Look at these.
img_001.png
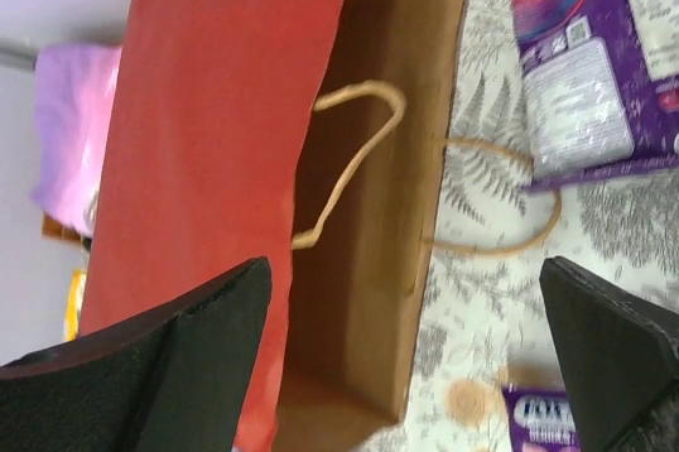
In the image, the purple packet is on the right.
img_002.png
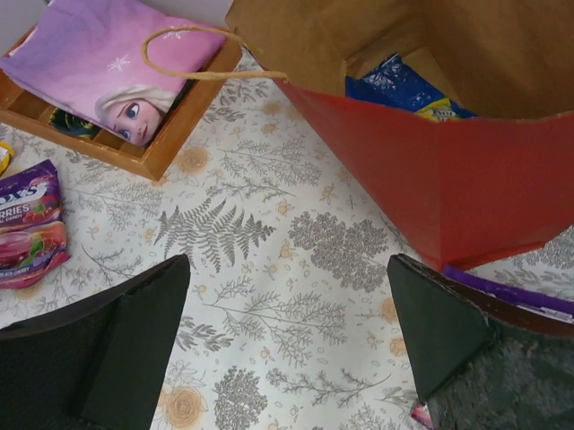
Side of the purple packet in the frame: left.
